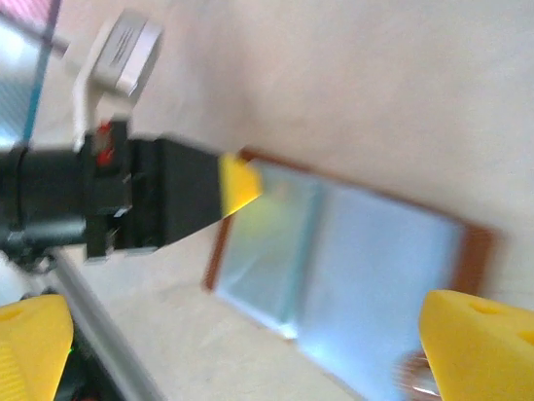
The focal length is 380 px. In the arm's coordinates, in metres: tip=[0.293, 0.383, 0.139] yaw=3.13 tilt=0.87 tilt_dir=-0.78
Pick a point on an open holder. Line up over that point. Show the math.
Open holder: at (359, 265)
Going straight down, the gripper lands at: (397, 262)
Gap right in the image ≈ -0.019 m
Gap up in the image ≈ -0.002 m
Image right, in the arm's axes = (cos(yaw), sin(yaw)) = (cos(3.13), sin(3.13)) = (-1.000, 0.012)
Image up, in the arm's axes = (-sin(yaw), cos(yaw)) = (-0.012, -1.000)
Move = gap right · image right + gap up · image up = -0.019 · (-1.000, 0.012) + (-0.002) · (-0.012, -1.000) = (0.019, 0.002) m
New position = tip + move = (0.293, 0.383) + (0.019, 0.002) = (0.312, 0.385) m
Length of the move = √(0.019² + 0.002²) = 0.019 m
Lined up before the move (within 0.02 m)? 0.019 < 0.02, so yes
